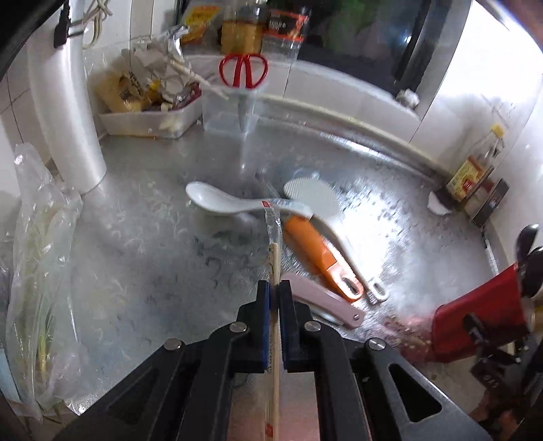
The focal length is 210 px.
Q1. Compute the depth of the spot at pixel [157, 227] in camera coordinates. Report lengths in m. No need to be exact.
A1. 0.20 m.

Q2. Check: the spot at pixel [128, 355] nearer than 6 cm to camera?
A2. No.

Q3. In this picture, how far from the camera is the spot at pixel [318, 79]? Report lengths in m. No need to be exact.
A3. 0.30 m.

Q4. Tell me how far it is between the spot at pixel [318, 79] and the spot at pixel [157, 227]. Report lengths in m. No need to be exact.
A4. 0.36 m.

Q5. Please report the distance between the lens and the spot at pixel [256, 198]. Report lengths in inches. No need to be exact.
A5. 10 in.

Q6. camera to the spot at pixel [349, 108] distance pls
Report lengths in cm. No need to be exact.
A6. 34 cm.

